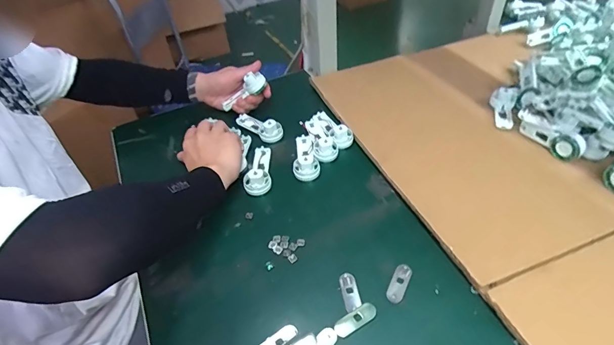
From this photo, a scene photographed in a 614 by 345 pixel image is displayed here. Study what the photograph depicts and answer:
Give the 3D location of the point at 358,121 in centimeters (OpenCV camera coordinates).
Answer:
(9.0, -8.8, 64.6)

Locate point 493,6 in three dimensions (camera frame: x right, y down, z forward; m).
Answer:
(0.430, -0.382, 0.854)

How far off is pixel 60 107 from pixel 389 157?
587mm

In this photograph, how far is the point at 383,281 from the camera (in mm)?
436

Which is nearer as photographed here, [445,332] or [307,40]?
[445,332]

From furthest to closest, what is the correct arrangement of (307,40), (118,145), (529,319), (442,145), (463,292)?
1. (307,40)
2. (118,145)
3. (442,145)
4. (463,292)
5. (529,319)

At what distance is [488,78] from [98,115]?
748mm

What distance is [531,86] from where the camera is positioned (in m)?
0.628

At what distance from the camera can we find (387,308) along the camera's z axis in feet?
1.351

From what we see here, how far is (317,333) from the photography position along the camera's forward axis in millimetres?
397

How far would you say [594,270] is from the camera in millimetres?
411

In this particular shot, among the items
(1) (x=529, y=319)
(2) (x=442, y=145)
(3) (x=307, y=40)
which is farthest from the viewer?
(3) (x=307, y=40)

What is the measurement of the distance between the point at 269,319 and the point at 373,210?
199mm

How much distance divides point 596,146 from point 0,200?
0.713 meters

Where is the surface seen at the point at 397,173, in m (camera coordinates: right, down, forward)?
(0.133, 0.002, 0.546)

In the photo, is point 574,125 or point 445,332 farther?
point 574,125

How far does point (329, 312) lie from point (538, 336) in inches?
8.19

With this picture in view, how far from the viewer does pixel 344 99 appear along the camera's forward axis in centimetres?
68.1

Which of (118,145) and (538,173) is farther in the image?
(118,145)

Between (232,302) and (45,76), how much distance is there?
515 mm

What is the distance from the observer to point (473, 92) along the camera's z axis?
675 millimetres

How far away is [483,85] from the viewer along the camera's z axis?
27.19 inches

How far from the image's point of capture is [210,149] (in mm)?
558
